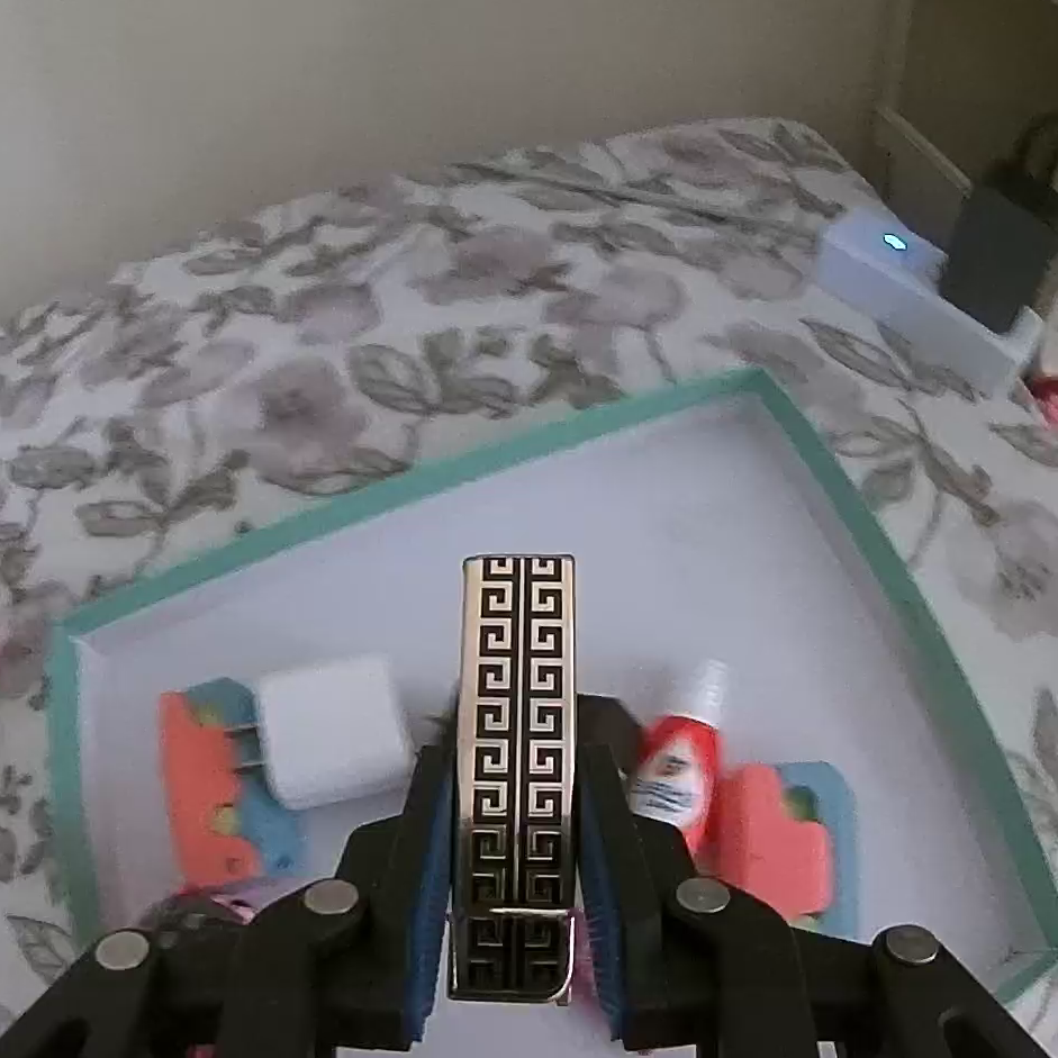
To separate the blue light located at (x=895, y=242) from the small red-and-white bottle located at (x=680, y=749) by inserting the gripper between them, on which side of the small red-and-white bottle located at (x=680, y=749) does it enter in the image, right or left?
Right.
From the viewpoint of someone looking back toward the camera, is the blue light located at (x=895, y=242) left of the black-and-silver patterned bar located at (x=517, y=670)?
Yes.
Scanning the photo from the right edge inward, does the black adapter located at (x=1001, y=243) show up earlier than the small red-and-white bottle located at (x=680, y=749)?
Yes.
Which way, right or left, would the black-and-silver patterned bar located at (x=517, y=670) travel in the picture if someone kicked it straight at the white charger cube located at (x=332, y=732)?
Left.
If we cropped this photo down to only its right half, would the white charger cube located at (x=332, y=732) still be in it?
No.
